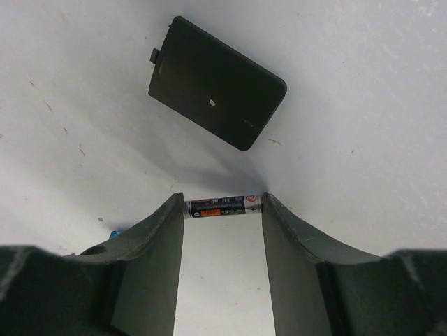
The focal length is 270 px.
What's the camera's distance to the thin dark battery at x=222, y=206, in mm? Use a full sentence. The photo places the thin dark battery at x=222, y=206 at a depth of 146 millimeters.
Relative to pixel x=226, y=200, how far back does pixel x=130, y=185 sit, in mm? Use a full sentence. The additional distance from the camera to pixel x=130, y=185, beyond pixel x=226, y=200, is 27 millimeters.
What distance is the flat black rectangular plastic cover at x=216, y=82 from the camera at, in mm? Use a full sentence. The distance from the camera to the flat black rectangular plastic cover at x=216, y=82 comes out to 119 millimeters.
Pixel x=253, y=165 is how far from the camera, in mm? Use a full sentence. The distance from the camera to pixel x=253, y=165 is 143 millimeters.
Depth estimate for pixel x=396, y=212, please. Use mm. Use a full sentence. The camera is separated from pixel x=396, y=212 by 135 millimeters.
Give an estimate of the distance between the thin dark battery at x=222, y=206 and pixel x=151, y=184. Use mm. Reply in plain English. Straight-line distance, the thin dark battery at x=222, y=206 to pixel x=151, y=184: 50 millimeters.
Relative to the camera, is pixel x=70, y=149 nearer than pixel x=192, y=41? no
